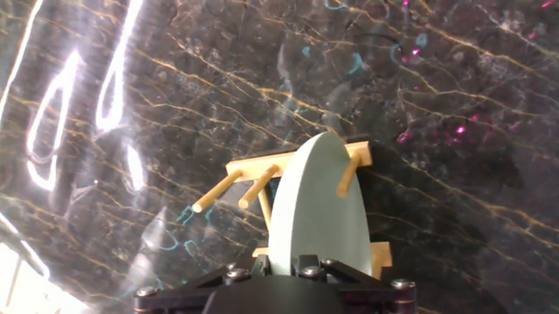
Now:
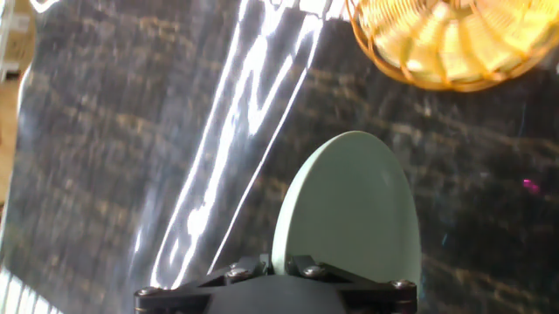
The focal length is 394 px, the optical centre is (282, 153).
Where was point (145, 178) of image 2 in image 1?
out of view
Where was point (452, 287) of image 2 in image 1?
[258, 108]
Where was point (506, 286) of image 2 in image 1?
[305, 105]
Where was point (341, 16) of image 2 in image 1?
out of view
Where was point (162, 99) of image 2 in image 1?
out of view
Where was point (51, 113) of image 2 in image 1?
out of view
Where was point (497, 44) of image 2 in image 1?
out of view
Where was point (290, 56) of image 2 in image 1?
out of view
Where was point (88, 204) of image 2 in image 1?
out of view
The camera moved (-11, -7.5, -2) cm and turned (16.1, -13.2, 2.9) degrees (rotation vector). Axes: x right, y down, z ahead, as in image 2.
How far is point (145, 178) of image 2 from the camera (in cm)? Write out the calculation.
Match in image 1: out of view, so can't triangulate
Depth by eye: about 59.6 cm
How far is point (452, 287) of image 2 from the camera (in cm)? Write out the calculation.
Match in image 1: (258, 108)
Lens distortion: small
With the camera's turn undone = (258, 108) rotated by (-16.1, 13.2, -2.9) degrees = (351, 219)
Shift in x = 351 - 452 = -101 px
Pixels from centre = 351 - 282 = 69 px
Depth = (focal length * move right - pixels from centre * move ahead) / shift = (394 * (-11) - 69 * (-2)) / (-101) = (-4334 - (-138)) / (-101) = -4196 / (-101) = 41.5 cm
